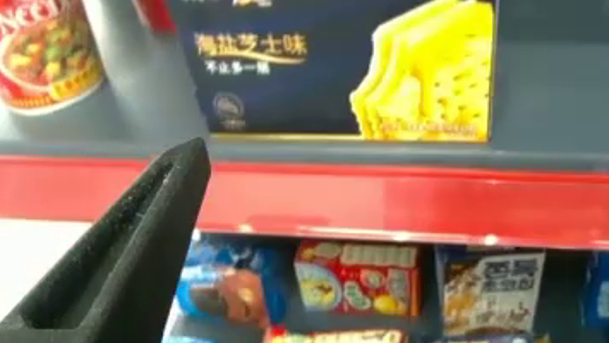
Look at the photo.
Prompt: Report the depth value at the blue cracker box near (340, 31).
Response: 11.0 in

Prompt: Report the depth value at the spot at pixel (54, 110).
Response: 15.3 in

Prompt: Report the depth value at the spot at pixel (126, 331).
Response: 3.5 in

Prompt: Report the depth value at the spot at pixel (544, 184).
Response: 10.9 in

